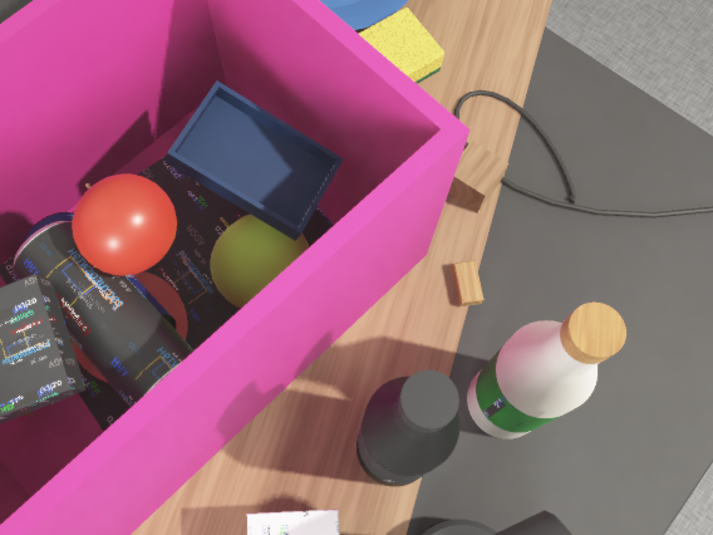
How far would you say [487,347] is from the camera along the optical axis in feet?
2.135

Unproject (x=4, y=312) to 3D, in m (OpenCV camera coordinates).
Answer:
(-0.209, 0.027, 0.452)

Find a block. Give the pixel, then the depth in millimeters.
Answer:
(476, 176), 660 millimeters

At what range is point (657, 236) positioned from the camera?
688 mm

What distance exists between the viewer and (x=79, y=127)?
0.600 meters

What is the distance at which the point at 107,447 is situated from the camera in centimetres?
39.9

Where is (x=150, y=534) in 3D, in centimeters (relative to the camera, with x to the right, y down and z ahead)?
(-15.9, 20.5, 59.3)

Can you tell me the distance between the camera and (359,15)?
29.09 inches

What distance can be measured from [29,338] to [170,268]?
0.193m

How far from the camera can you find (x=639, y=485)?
2.032 feet

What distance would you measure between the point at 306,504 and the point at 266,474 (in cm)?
3.9

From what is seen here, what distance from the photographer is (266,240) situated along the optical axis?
56.1 centimetres

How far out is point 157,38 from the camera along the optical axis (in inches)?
23.35

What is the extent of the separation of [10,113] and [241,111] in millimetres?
164

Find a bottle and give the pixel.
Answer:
(408,428)
